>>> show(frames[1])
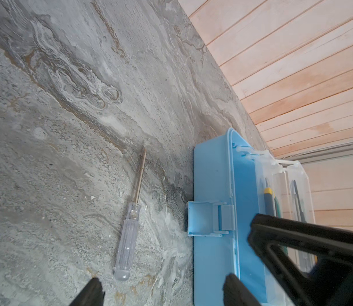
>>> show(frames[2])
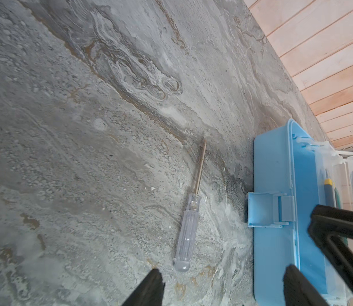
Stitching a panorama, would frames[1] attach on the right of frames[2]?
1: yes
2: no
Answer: 1
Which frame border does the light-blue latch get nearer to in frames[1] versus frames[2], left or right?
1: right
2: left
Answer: 2
